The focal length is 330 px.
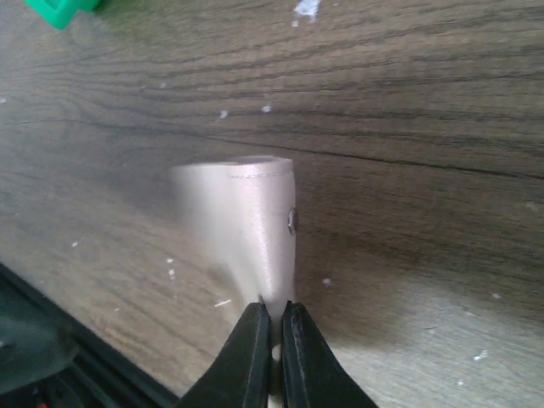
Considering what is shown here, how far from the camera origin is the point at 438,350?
0.457 feet

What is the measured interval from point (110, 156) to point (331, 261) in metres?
0.22

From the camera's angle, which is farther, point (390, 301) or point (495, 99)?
point (390, 301)

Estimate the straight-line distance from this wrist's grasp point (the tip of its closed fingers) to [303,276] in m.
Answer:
0.08

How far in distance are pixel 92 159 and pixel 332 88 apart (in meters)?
0.23

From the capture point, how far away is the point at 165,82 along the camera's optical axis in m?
0.24

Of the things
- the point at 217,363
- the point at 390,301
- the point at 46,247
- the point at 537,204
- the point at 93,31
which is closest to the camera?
the point at 217,363

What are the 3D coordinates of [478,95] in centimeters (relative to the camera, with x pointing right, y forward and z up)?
(8.4, 13.2, 4.4)

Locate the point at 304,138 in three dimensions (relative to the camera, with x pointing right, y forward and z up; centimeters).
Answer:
(1.8, 17.7, 3.5)

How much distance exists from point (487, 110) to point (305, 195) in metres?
0.09

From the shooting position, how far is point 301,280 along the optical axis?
17.7 centimetres

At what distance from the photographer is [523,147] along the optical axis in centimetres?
12.4

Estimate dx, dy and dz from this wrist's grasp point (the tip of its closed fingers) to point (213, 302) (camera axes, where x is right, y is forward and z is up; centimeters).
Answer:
(-3.8, 11.7, -2.9)

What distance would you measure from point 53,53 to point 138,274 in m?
0.26

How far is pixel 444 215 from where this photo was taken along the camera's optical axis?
139 mm

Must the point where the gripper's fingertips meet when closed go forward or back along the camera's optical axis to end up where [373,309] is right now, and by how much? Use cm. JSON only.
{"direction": "forward", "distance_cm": 6.0}

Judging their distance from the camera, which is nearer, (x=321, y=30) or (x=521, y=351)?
(x=521, y=351)

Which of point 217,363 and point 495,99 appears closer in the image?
point 217,363

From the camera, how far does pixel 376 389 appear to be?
0.503ft

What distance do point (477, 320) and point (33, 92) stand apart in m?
0.46

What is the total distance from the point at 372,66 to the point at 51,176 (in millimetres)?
339

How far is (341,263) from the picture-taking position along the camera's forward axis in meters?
0.16

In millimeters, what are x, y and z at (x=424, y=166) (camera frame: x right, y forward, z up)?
(67, 144, 16)

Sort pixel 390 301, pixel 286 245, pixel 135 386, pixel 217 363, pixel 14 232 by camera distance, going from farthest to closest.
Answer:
pixel 14 232, pixel 135 386, pixel 390 301, pixel 286 245, pixel 217 363

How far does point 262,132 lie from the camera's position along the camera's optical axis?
0.633 feet

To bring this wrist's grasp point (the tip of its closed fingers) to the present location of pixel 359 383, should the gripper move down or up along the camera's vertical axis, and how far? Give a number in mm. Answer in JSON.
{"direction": "down", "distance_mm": 52}

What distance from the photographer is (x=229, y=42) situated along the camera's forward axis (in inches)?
8.20
